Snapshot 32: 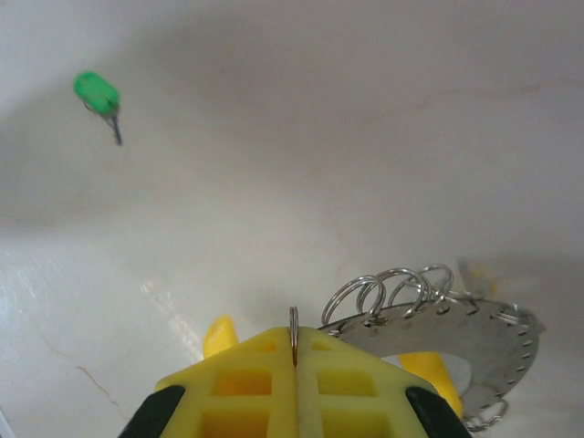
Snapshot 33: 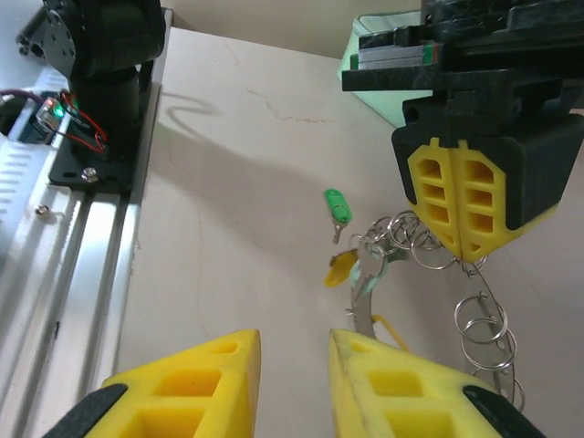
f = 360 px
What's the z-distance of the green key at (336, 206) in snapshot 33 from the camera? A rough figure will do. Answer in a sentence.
Its depth is about 15 in.

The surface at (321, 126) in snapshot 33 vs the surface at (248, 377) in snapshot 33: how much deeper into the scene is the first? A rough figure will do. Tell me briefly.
Close to 16 in.

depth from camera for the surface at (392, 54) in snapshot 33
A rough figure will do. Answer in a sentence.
It's roughly 5 in from the lens.

